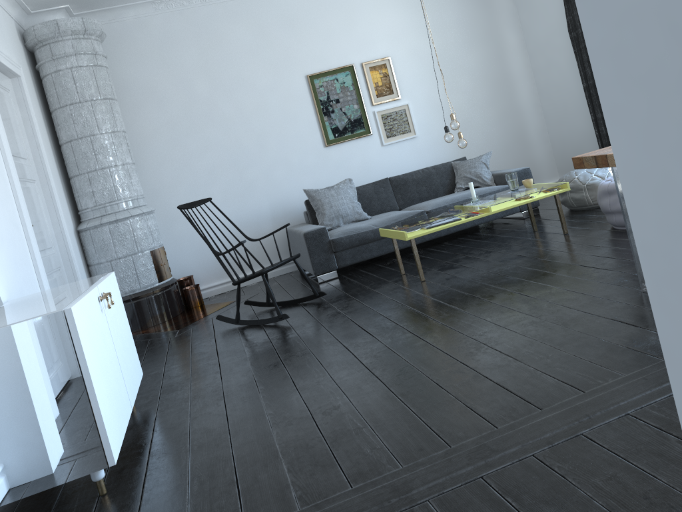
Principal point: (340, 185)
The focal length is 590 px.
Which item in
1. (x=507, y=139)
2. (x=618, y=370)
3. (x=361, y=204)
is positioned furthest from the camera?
(x=507, y=139)

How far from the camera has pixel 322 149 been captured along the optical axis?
21.3 feet

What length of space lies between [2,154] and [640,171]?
4144mm

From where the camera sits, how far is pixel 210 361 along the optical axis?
369 centimetres

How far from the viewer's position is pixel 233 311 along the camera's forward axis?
5084 millimetres

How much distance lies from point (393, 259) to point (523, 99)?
9.61ft

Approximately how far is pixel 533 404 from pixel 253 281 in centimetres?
448

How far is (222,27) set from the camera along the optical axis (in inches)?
246

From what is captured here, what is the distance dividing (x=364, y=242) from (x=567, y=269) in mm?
2086

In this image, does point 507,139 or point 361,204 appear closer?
point 361,204

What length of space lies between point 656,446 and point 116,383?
2.11m

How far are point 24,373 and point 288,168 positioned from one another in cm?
439

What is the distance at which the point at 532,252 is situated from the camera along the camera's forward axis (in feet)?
14.1

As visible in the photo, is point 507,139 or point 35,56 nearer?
point 35,56

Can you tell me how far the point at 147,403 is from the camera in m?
3.19

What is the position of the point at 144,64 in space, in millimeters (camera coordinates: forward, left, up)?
(6052, 2024, 1255)

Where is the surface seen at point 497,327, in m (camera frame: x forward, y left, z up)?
(2.93, -0.78, -0.70)

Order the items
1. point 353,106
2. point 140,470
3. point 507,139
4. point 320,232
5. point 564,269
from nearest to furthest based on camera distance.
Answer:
1. point 140,470
2. point 564,269
3. point 320,232
4. point 353,106
5. point 507,139

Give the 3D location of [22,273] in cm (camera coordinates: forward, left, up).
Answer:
(355, 193, -53)

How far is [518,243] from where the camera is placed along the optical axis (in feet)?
15.6

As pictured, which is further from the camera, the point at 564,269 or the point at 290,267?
the point at 290,267

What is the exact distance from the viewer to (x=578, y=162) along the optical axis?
2.93m

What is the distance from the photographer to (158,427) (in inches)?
110
